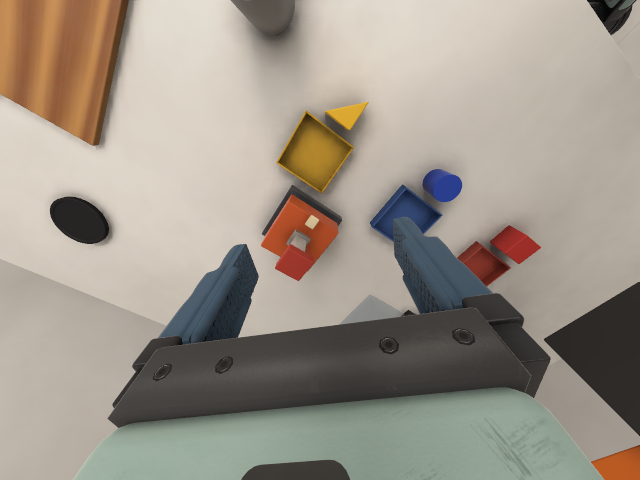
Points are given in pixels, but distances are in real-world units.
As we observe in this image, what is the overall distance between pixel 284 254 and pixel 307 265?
35mm

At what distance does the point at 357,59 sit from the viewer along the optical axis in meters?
0.322

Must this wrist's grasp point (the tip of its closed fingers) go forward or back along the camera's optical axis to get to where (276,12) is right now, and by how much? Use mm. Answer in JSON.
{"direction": "forward", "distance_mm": 94}

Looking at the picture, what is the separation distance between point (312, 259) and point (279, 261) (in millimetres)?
45

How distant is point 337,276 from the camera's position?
0.499 metres

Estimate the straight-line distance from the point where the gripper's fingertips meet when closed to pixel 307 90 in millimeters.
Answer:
295

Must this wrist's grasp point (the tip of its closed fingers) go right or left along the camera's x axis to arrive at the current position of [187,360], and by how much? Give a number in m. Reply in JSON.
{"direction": "left", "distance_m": 0.038}

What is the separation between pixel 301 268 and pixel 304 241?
0.062 metres

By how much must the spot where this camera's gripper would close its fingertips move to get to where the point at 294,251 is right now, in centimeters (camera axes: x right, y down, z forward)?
(-3.5, 0.9, 15.1)

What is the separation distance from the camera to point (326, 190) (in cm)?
41.0

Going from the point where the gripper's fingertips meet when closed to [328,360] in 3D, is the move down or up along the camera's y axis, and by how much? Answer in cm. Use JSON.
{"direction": "down", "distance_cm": 2.3}

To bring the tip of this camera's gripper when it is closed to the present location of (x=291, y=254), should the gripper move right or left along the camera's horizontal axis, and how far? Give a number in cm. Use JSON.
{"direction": "left", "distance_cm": 3.9}

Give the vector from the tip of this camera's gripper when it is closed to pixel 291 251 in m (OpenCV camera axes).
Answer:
(-0.039, 0.009, 0.150)

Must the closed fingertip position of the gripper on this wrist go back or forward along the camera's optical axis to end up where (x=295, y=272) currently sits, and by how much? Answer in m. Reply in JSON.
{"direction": "forward", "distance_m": 0.166}

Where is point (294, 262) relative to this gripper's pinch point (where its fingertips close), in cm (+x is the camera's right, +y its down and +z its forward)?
(-3.6, 2.4, 15.8)

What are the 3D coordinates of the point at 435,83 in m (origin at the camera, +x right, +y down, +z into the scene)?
(0.169, -0.228, 0.335)

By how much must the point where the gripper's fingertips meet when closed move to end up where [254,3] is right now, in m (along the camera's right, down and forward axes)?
(-0.062, -0.227, 0.060)

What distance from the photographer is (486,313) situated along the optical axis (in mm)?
69

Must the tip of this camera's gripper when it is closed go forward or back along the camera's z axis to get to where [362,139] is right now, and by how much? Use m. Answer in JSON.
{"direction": "forward", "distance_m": 0.217}

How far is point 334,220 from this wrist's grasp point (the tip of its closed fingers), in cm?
26.9
